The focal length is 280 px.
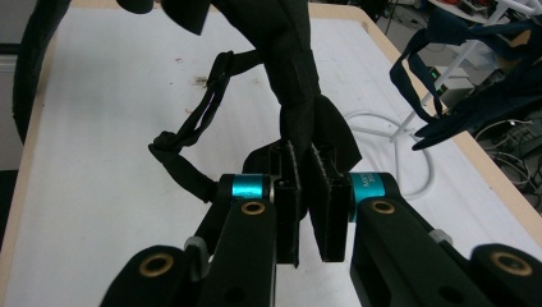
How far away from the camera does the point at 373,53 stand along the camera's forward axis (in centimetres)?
49.8

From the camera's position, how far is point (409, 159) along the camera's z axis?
36.0 cm

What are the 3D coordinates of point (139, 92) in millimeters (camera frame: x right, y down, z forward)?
(-156, -71, 328)

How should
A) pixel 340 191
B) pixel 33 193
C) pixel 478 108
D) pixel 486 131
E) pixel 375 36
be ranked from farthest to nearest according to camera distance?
1. pixel 486 131
2. pixel 375 36
3. pixel 33 193
4. pixel 478 108
5. pixel 340 191

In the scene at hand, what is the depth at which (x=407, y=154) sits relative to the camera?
0.365 m

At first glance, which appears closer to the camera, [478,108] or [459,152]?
[478,108]

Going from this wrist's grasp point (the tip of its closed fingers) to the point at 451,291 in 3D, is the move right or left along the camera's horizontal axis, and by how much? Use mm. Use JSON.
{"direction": "right", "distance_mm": 21}

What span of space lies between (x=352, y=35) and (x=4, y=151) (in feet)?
2.377

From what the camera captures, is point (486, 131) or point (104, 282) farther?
point (486, 131)

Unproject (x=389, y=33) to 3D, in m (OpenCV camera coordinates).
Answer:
(0.878, -0.887, 2.062)

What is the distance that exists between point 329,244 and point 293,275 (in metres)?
0.177

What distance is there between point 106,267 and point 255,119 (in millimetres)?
212

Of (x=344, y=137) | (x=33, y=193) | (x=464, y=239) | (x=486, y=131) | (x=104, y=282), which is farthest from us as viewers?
(x=486, y=131)

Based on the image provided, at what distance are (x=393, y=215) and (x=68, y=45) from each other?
433 mm

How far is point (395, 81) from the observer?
21.1 cm

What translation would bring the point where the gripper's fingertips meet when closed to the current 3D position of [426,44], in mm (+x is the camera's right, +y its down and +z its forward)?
(90, -76, 65)

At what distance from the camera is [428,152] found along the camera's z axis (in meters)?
0.368

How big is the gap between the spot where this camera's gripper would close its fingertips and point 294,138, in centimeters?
1.3

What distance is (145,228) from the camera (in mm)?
239

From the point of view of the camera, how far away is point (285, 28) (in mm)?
92

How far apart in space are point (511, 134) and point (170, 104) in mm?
1678

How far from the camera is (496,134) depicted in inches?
55.76

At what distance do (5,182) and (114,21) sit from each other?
0.256 meters

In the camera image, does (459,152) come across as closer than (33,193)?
No

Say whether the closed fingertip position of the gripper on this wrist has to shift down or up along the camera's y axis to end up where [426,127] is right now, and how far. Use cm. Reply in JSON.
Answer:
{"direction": "up", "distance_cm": 2.6}

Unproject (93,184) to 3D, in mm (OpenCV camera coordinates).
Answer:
(-162, 29, 252)

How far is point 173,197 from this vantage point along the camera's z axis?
0.856ft
